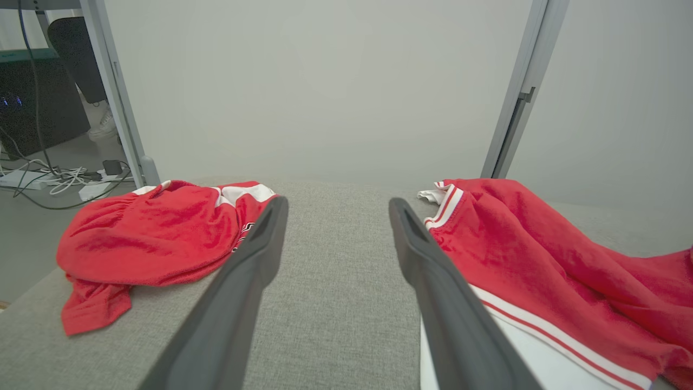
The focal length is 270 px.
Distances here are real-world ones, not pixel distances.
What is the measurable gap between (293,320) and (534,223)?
259 millimetres

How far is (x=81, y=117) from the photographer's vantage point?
52.94 inches

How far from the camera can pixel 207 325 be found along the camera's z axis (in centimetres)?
5.9

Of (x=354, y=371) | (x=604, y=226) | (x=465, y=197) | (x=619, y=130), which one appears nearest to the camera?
(x=354, y=371)

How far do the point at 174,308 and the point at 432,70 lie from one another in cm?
62.3

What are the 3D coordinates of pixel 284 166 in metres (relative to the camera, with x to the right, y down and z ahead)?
(-0.171, -0.070, 0.756)

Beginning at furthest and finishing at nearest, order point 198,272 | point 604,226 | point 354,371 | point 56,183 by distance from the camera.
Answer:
point 56,183 → point 604,226 → point 198,272 → point 354,371

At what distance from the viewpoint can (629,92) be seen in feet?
1.81

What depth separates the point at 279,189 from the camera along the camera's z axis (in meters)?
0.41

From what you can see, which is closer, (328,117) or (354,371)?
(354,371)

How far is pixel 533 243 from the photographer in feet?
0.78

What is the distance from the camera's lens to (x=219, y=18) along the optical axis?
0.59m

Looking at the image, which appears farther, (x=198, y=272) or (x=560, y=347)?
(x=198, y=272)

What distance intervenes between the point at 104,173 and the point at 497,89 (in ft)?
5.08

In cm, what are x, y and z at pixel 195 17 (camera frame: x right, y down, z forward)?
(-34.3, -40.3, 59.4)

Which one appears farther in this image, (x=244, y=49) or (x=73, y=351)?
(x=244, y=49)

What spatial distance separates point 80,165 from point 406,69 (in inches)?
59.46

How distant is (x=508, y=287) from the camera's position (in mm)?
234

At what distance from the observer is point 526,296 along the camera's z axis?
0.734 ft

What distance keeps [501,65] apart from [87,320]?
755 mm

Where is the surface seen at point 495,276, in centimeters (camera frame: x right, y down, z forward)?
(14.0, 8.0, 24.5)

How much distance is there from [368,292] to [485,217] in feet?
0.51

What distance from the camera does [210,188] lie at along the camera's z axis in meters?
0.31
